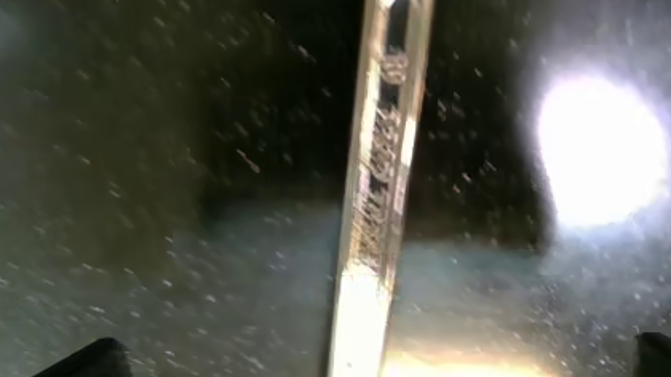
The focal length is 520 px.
Prompt: Work out how far pixel (197, 149) is from the camera's viewpoint. Report lengths in cm. Just the number.
Response: 11.3

Prompt: Estimate the camera's range to the silver wrench at (381, 179). Report lengths in cm. Just the number.
Response: 10.5

Prompt: Find the distance between pixel (550, 270) and the camera. Report lengths in cm. Just the number.
Response: 12.0

